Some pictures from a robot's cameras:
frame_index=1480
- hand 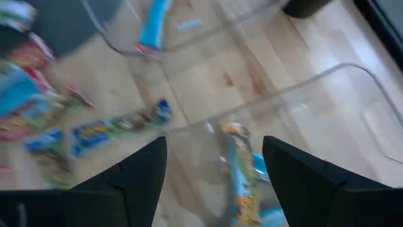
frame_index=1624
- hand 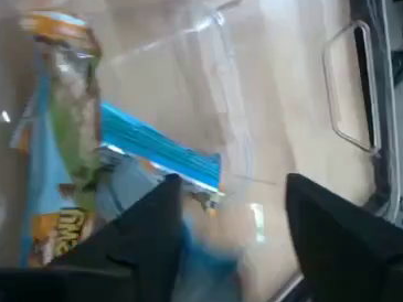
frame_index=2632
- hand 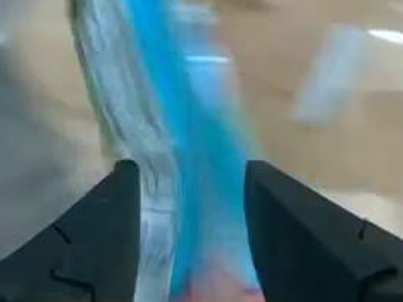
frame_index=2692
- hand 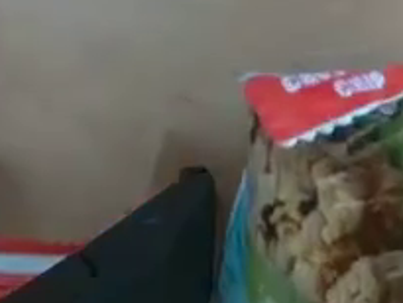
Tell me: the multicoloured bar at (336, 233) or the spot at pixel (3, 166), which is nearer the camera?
The multicoloured bar at (336, 233).

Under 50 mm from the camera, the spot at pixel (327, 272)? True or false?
False.

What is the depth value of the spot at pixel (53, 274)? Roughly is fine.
74 mm.

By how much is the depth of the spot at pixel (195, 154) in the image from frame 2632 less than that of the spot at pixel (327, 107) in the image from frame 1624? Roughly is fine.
151 mm.

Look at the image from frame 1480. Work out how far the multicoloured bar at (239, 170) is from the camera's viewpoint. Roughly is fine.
246 mm.

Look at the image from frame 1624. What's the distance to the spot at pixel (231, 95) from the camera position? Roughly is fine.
267 mm.

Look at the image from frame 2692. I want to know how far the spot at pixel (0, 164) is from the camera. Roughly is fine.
116 mm.

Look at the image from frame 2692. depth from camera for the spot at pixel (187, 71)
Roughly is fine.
107 mm.

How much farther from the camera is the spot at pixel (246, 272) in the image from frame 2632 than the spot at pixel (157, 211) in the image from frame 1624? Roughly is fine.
137 mm.

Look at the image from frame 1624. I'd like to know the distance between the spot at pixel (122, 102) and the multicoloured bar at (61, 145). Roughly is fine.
60 mm.

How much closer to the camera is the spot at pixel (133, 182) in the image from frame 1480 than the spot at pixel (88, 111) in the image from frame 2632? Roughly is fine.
154 mm.

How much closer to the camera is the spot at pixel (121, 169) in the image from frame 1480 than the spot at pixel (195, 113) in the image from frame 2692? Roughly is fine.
38 mm.

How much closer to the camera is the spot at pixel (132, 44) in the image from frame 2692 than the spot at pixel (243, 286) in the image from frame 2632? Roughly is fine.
112 mm.

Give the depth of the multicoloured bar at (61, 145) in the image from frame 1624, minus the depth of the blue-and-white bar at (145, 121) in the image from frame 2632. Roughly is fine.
-40 mm.

